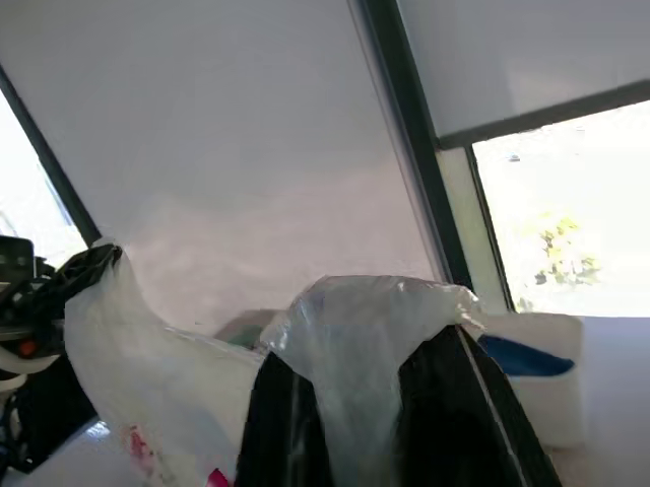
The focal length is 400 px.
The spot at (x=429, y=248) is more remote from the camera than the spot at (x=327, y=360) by 71 cm.
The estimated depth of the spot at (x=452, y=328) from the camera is 7 cm.
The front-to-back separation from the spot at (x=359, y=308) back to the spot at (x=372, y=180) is 71 cm.
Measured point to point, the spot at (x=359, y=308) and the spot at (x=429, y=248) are 73 cm apart.
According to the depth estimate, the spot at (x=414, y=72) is 69 cm from the camera.
